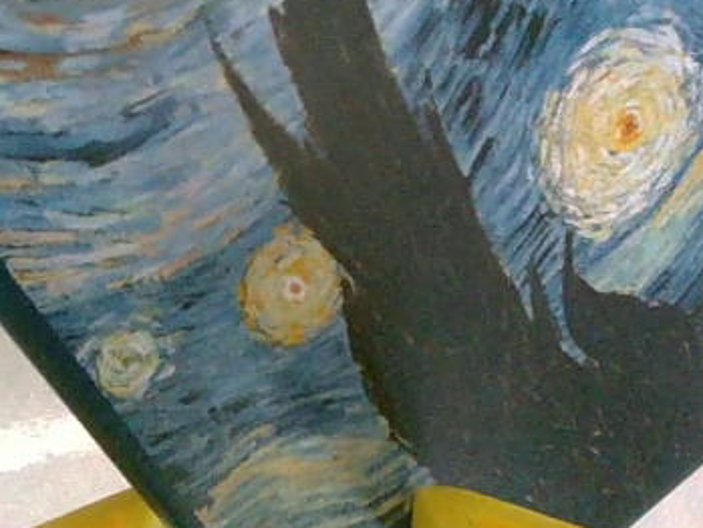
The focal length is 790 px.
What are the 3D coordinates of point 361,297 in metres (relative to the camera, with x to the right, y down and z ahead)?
(0.001, 0.003, 0.077)

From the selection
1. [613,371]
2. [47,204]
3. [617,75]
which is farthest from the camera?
[613,371]

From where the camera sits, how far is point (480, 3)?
0.224ft

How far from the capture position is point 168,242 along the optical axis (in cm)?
6.5

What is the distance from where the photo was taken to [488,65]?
0.07 m

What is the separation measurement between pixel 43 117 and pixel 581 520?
9.0 cm

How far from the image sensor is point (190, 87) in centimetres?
6.0

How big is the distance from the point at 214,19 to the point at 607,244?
2.07 inches

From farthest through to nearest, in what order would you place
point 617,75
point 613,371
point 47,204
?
point 613,371 > point 617,75 > point 47,204

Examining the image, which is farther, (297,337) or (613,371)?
(613,371)

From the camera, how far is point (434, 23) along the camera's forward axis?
0.07 meters

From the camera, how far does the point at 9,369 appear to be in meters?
0.14

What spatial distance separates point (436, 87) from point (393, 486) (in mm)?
46

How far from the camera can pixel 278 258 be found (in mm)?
70

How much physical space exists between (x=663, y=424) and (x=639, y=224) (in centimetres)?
3.5

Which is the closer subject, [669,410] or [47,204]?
[47,204]

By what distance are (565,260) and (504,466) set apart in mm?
28

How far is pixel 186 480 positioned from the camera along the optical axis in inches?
3.02

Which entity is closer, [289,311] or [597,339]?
[289,311]

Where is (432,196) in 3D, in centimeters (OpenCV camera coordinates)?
(0.8, -0.6, 7.5)

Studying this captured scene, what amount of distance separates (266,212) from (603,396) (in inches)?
2.21

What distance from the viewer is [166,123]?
0.06 m

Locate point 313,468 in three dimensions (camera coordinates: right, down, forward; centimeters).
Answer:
(-0.4, 2.1, 8.4)
